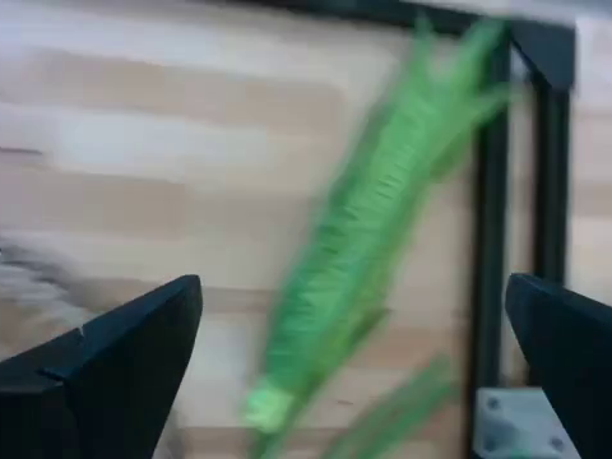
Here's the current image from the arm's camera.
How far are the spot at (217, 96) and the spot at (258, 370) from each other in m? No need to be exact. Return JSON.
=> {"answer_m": 0.22}
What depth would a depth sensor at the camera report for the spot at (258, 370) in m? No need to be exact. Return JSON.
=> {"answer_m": 0.33}
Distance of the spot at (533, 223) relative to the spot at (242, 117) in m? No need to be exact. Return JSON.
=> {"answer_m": 0.27}
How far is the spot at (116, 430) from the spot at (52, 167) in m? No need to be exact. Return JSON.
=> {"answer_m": 0.31}
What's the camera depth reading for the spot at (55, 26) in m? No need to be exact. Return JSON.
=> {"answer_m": 0.33}
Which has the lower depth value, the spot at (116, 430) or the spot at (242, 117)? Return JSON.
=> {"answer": "spot at (116, 430)"}
